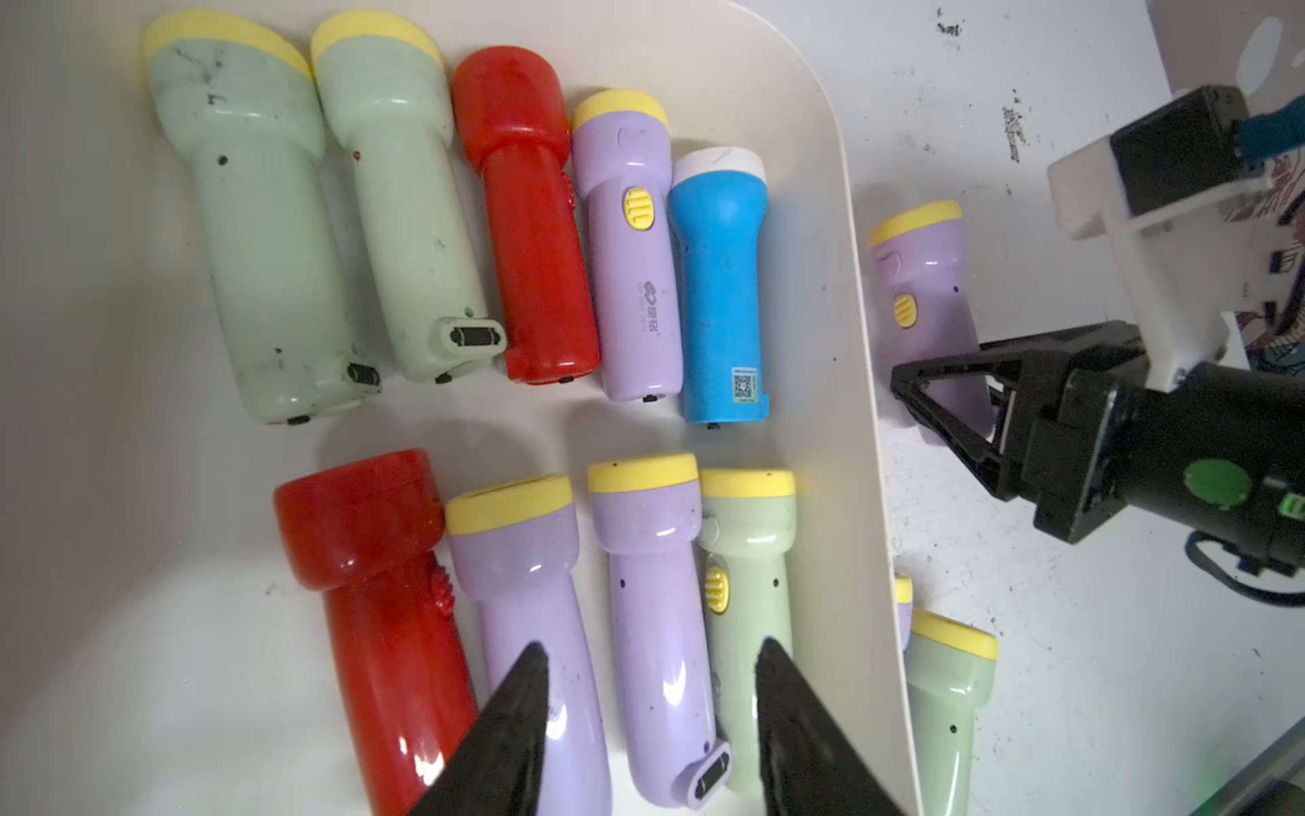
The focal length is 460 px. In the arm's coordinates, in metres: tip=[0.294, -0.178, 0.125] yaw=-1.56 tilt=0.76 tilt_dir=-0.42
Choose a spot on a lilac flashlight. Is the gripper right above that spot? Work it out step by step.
Lilac flashlight: pixel (646, 497)
Going straight down, the gripper lands at: (572, 591)
Offset right in the image ≈ 0.024 m
Offset up in the image ≈ 0.031 m
Image right, in the arm's axes = (cos(yaw), sin(yaw)) = (cos(-1.56), sin(-1.56)) = (0.011, -1.000)
Image up, in the arm's axes = (-sin(yaw), cos(yaw)) = (1.000, 0.011)
Move = offset right * image right + offset up * image up = 0.024 * (0.011, -1.000) + 0.031 * (1.000, 0.011) = (0.031, -0.024) m
New position = tip + move = (0.294, -0.178) + (0.031, -0.024) = (0.325, -0.202) m
Length of the move = sqrt(0.031^2 + (-0.024)^2) = 0.039 m
Lined up (within 0.02 m)? 0.039 >= 0.02, so no
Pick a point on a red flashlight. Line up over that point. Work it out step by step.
Red flashlight: pixel (510, 109)
Going straight down, the gripper lands at: (572, 591)
Offset right in the image ≈ -0.031 m
Offset up in the image ≈ 0.168 m
Image right, in the arm's axes = (cos(yaw), sin(yaw)) = (cos(-1.56), sin(-1.56)) = (0.011, -1.000)
Image up, in the arm's axes = (-sin(yaw), cos(yaw)) = (1.000, 0.011)
Move = offset right * image right + offset up * image up = -0.031 * (0.011, -1.000) + 0.168 * (1.000, 0.011) = (0.168, 0.033) m
New position = tip + move = (0.294, -0.178) + (0.168, 0.033) = (0.462, -0.145) m
Length of the move = sqrt(0.168^2 + 0.033^2) = 0.171 m
Already lined up (within 0.02 m)? 0.171 >= 0.02, so no
